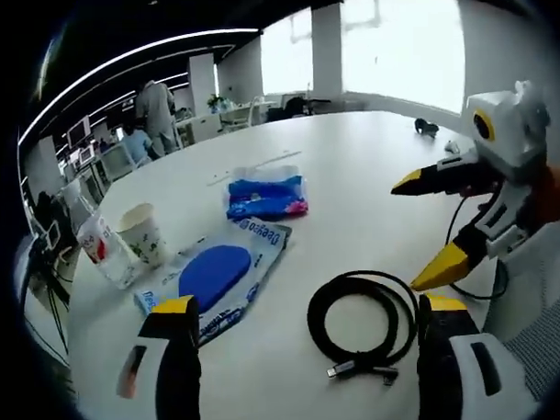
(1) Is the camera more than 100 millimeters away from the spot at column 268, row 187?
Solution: yes
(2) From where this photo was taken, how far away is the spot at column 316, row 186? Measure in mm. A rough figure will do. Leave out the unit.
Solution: 391
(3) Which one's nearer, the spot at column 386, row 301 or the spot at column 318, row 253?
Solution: spot at column 386, row 301
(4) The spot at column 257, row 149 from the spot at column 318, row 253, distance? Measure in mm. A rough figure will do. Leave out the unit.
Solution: 501
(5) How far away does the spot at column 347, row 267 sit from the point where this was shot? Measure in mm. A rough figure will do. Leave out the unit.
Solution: 217
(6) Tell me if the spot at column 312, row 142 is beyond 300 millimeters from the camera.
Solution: yes
